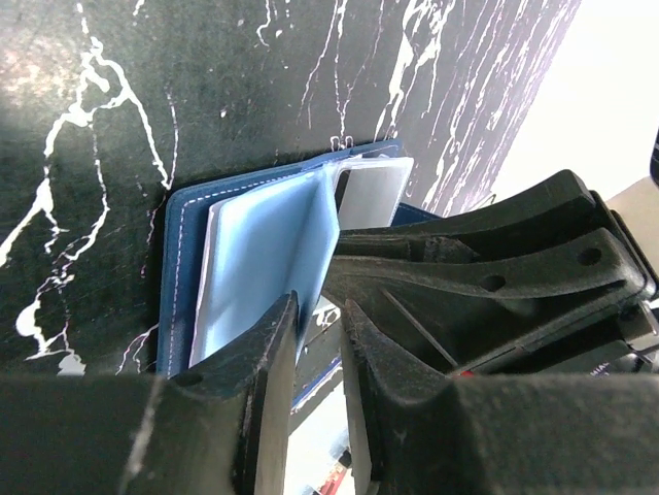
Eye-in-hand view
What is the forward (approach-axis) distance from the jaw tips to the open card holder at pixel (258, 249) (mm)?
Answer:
14
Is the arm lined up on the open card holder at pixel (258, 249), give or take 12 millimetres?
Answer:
No.
